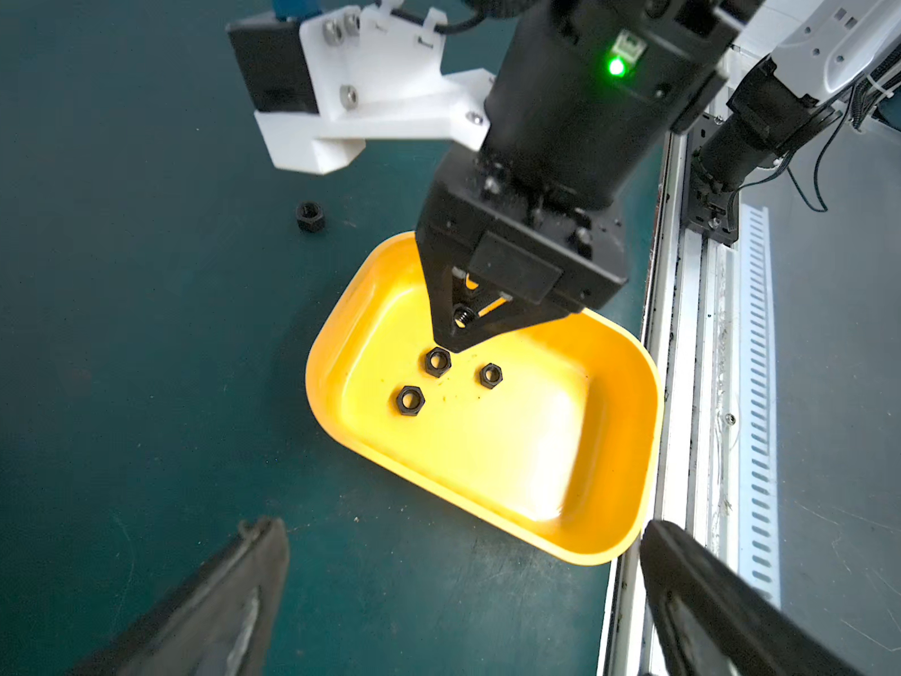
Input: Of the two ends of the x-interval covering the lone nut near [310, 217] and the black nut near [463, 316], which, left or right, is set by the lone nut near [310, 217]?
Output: Left
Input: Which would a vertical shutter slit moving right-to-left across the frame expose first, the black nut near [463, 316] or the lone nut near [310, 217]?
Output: The black nut
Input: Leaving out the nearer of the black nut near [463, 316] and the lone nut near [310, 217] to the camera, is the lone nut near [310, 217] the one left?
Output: Yes
